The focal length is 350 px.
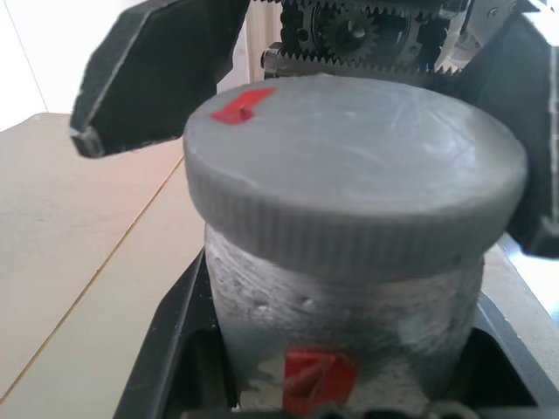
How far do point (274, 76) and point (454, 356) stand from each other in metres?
0.084

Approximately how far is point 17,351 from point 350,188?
0.314 meters

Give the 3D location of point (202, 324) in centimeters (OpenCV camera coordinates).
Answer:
(-1.4, 2.0, 6.1)

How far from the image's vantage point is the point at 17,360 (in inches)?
9.87

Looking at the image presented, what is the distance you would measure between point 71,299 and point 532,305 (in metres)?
0.385

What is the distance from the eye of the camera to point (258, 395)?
63 mm

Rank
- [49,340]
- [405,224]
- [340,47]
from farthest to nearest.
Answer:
[49,340]
[340,47]
[405,224]

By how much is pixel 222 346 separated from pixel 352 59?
8.2 centimetres

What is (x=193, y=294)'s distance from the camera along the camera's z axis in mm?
67

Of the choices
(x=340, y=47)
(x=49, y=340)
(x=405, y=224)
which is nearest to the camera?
(x=405, y=224)

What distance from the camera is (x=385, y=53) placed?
96 mm

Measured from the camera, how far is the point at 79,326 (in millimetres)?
275

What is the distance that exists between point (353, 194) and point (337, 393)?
0.035m

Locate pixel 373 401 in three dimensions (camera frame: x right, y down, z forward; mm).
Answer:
(16, 34, 60)

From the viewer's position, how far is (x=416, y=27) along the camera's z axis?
9.2cm

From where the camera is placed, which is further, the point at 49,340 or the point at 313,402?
the point at 49,340

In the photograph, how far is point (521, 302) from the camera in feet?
0.907

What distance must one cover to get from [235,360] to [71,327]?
273mm

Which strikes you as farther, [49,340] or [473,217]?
[49,340]

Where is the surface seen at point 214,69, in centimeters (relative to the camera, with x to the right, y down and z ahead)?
(-1.7, -3.8, 9.1)

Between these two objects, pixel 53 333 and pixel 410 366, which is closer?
pixel 410 366

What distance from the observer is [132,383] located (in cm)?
5.4

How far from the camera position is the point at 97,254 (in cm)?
34.7
